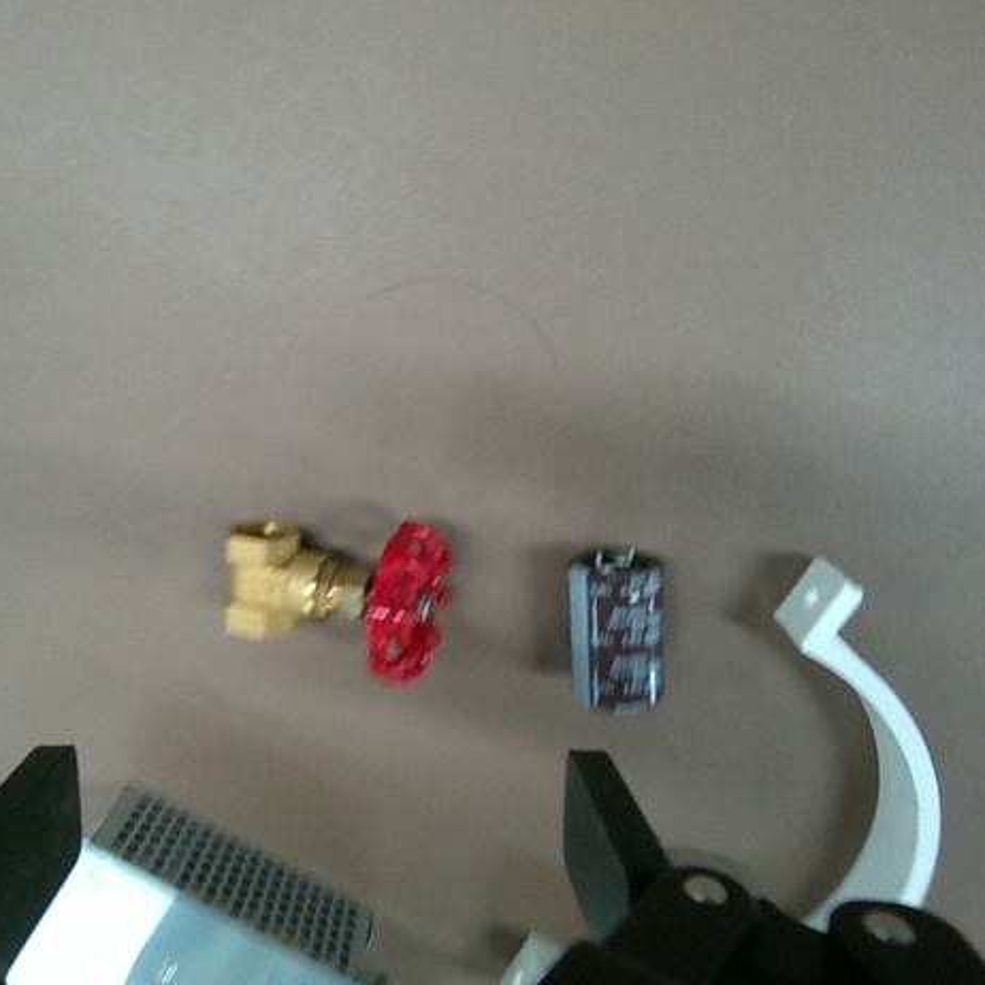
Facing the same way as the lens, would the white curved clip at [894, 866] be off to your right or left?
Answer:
right
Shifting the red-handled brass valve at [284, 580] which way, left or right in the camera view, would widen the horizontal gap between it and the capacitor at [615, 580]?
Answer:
left
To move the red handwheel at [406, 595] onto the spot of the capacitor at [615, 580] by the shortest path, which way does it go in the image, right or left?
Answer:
right
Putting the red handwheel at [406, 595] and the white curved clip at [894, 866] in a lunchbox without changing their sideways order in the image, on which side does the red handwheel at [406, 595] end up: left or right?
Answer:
left
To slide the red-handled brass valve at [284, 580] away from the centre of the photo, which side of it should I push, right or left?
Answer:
right
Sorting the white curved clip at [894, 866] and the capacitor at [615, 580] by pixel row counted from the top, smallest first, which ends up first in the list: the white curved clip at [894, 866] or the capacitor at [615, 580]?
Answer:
the capacitor
